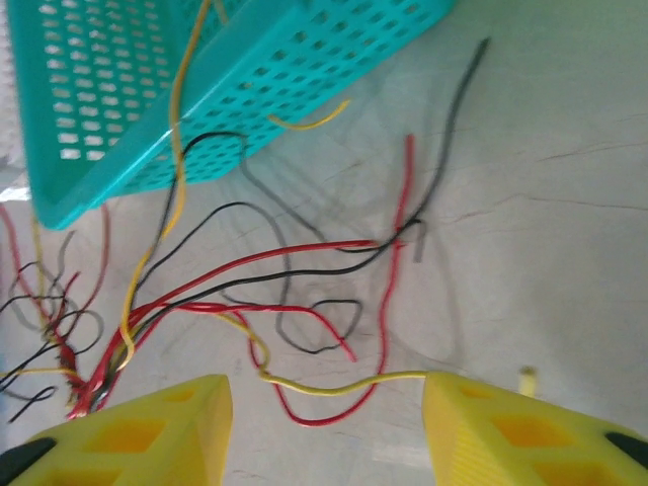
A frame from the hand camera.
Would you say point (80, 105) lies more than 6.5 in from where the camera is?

yes

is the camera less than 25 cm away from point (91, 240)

no

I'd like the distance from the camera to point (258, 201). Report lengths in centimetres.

It's 26.2 cm away.

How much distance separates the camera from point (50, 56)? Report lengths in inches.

That's 9.7 in.

